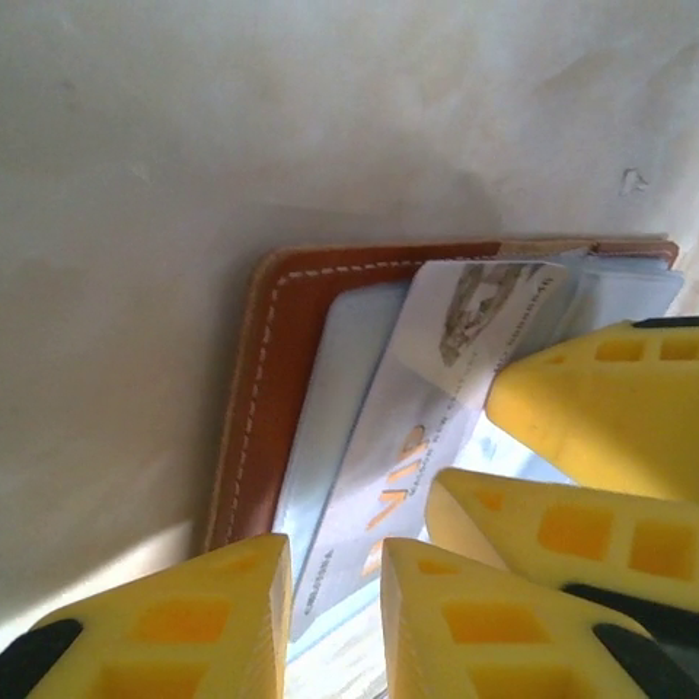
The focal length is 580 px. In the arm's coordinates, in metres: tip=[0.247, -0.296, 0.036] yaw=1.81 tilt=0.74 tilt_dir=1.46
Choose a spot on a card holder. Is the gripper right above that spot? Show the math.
Card holder: pixel (294, 287)
Where the gripper would land: (286, 509)
Offset right in the image ~ 0.006 m
Offset up in the image ~ 0.044 m
Image right, in the arm's axes = (cos(yaw), sin(yaw)) = (cos(1.81), sin(1.81)) = (-0.237, 0.972)
Image up, in the arm's axes = (-sin(yaw), cos(yaw)) = (-0.972, -0.237)
Move = offset right * image right + offset up * image up = 0.006 * (-0.237, 0.972) + 0.044 * (-0.972, -0.237) = (-0.044, -0.005) m
Target = tip + move = (0.247, -0.296) + (-0.044, -0.005) = (0.203, -0.301) m
Distance to move = sqrt((-0.044)**2 + (-0.005)**2) = 0.044 m
Lined up (within 0.02 m)? 0.044 >= 0.02, so no
